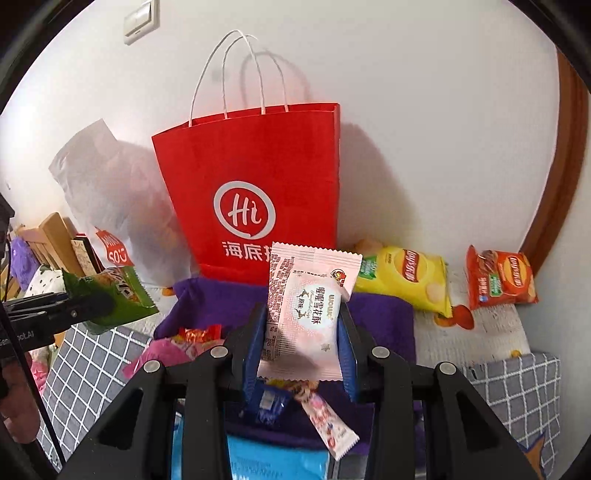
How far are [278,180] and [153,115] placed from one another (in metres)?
0.295

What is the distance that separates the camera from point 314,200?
242mm

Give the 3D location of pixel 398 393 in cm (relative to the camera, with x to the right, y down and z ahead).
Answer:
(3.0, 4.4, 5.5)

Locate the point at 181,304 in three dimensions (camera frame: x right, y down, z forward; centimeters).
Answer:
(-18.5, 8.3, 31.5)

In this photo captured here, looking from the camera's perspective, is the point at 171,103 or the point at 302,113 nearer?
the point at 302,113

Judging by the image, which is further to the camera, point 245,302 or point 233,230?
point 245,302

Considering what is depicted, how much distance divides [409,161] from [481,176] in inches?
5.69

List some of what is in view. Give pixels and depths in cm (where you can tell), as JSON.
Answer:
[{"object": "orange chip bag", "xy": [499, 277]}, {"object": "cloth", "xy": [381, 314], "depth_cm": 29.2}, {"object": "yellow chip bag", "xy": [406, 277], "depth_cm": 32.6}, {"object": "blue packet", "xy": [273, 462]}]

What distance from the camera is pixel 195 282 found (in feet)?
1.136

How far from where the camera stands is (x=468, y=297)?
32.8 centimetres

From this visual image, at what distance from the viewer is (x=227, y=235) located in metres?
0.305

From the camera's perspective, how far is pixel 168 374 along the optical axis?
2.56 inches

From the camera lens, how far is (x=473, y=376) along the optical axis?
0.209 m

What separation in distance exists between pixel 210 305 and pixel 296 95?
0.345m

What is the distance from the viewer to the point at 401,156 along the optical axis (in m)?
0.301

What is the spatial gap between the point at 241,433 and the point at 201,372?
182mm

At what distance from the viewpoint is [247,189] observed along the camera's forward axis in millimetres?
251

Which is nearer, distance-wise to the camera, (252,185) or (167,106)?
(252,185)
